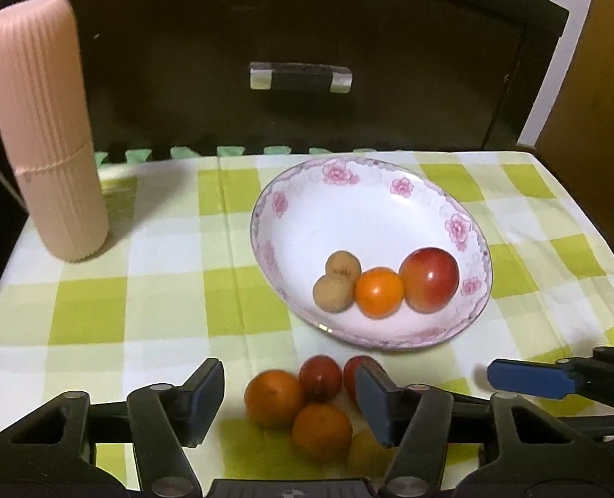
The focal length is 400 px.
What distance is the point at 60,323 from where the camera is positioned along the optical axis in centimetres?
23.1

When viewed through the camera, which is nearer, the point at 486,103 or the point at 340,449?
the point at 340,449

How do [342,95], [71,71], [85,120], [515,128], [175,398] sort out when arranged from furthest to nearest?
1. [515,128]
2. [342,95]
3. [85,120]
4. [71,71]
5. [175,398]

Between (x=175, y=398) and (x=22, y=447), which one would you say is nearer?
(x=22, y=447)

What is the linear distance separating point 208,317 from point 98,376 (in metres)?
0.083

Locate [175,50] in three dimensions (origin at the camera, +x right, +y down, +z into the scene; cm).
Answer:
(-11.1, -17.3, 30.2)

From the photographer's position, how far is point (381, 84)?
0.358 m

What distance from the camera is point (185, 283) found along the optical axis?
272mm

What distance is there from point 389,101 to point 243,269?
224 mm

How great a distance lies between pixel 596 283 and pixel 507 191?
13.7 cm

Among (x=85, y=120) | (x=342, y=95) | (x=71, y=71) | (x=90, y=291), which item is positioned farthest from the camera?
(x=342, y=95)

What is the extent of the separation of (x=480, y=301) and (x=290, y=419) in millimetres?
150

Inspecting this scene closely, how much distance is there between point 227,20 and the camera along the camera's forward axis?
0.957 ft

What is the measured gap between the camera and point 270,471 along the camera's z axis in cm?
19.4

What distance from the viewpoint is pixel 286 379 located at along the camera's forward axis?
21.0 centimetres

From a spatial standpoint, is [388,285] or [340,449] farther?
[388,285]

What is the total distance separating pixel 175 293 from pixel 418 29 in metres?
0.308

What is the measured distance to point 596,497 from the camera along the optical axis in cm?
4.5

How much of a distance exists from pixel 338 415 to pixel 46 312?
0.207 metres

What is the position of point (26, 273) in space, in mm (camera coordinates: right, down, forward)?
(-214, 15, 251)

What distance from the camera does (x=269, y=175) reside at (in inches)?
14.19

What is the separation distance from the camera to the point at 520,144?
918 millimetres

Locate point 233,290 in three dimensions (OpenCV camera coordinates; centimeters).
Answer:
(-5.1, 2.9, 27.4)
